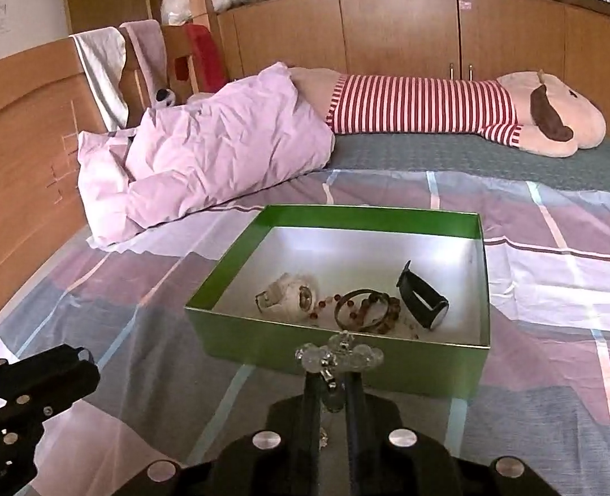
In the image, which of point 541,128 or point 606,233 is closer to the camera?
point 606,233

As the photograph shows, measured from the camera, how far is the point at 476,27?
2.825ft

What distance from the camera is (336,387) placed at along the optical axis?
118 mm

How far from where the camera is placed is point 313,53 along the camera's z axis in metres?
1.070

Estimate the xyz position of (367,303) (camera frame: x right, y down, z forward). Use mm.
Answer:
(67, 60, 371)

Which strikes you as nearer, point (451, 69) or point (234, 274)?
point (234, 274)

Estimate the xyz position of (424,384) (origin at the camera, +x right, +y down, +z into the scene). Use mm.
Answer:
(99, 113, 262)

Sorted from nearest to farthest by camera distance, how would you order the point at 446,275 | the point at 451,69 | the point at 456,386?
the point at 456,386, the point at 446,275, the point at 451,69

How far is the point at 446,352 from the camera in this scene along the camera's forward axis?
0.232 metres

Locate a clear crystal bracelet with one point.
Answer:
[340, 354]

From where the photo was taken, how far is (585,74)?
0.791m

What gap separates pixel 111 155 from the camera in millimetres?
635

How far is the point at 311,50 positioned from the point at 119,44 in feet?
2.107

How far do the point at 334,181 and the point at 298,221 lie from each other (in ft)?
0.795

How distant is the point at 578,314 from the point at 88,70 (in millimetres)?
998

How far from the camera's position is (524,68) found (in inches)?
34.51

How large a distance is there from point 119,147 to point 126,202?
0.582ft

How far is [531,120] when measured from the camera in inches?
28.33
